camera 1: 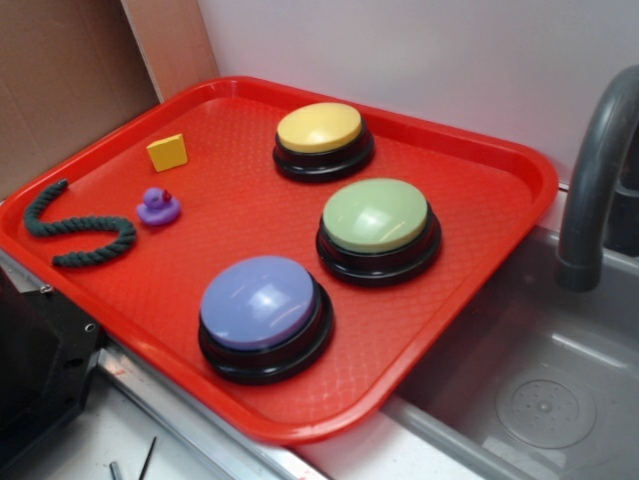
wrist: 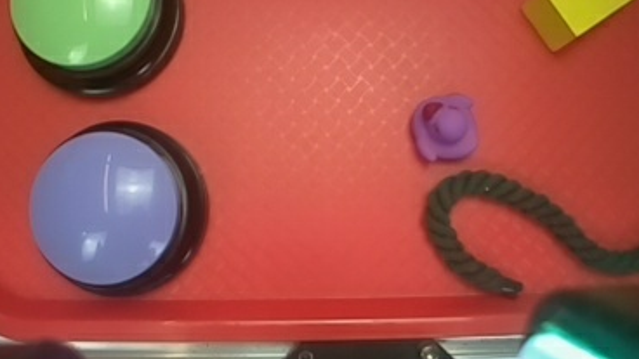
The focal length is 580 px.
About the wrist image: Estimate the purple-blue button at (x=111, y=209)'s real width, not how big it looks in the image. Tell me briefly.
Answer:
roughly 0.067m
